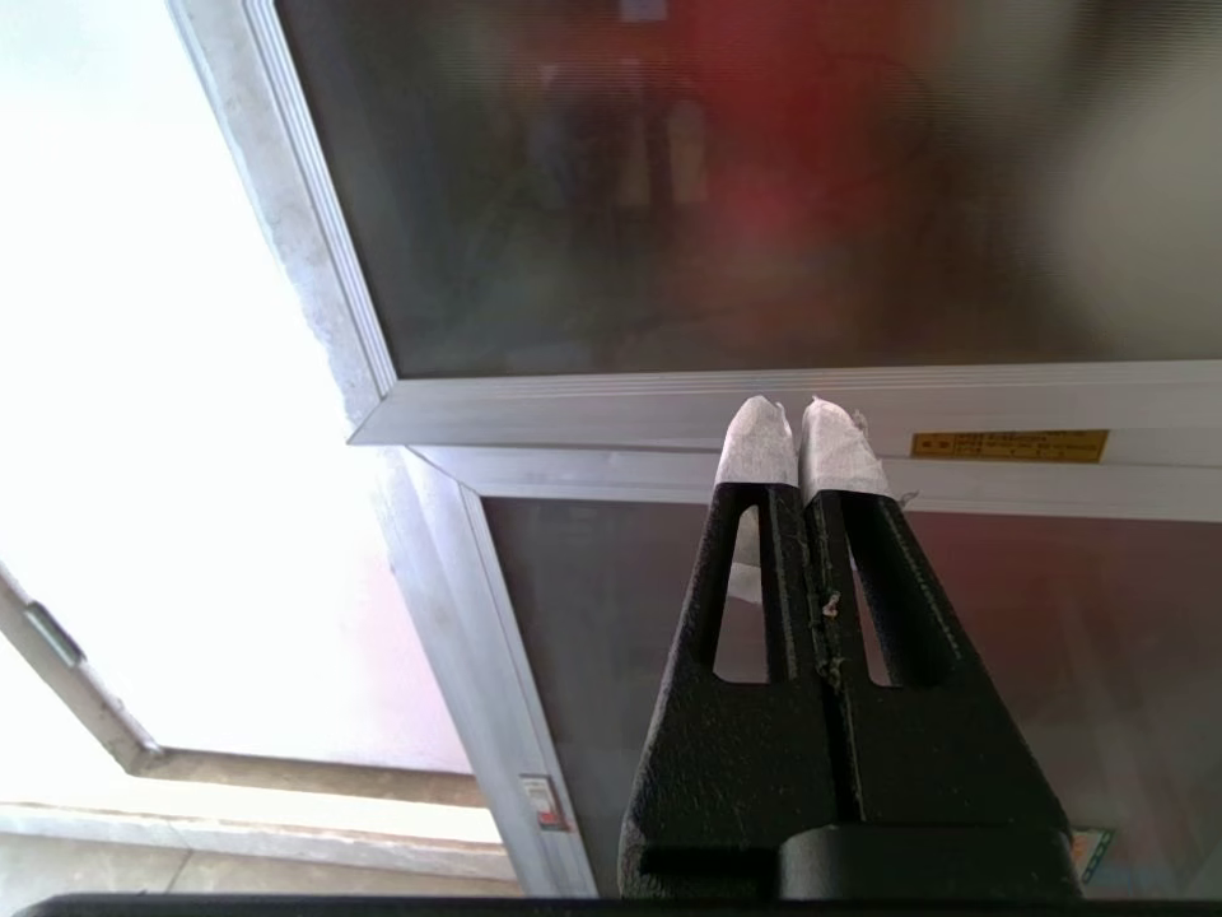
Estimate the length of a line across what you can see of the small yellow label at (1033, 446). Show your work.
True size ≈ 8.7 cm
Edges: (910, 446), (1105, 446)
Size in pixels = 1105 - 910 = 195 px
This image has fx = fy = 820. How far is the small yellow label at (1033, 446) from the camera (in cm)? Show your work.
Distance from the camera = focal length × true size / size in pixels = 820 × 8.7 / 195 = 36.6 cm
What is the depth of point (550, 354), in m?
0.39
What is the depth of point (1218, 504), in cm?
38.1
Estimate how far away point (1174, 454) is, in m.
0.37
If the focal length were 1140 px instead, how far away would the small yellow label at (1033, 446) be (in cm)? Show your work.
Distance from the camera = focal length × true size / size in pixels = 1140 × 8.7 / 195 = 50.9 cm
